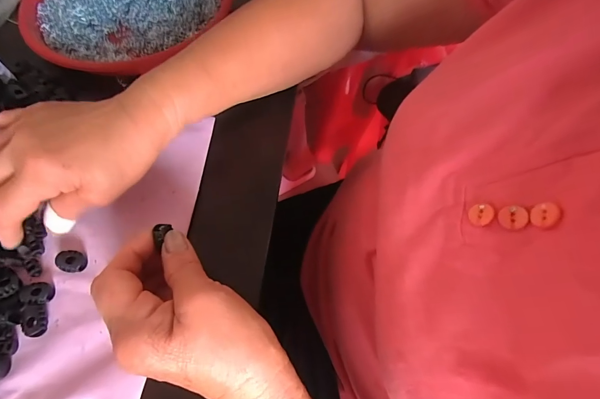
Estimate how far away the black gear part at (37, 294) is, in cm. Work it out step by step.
Endpoints: (20, 292), (54, 292)
True span: about 2.6 cm
Span in the image = 54 - 20 = 34 px
Focal length: about 350 px
Distance = focal length * true span / span in the image = 350 * 2.6 / 34 = 26.8 cm
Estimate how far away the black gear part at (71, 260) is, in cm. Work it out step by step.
Endpoints: (54, 260), (88, 260)
True span: about 2.6 cm
Span in the image = 88 - 54 = 34 px
Distance = focal length * true span / span in the image = 350 * 2.6 / 34 = 26.8 cm
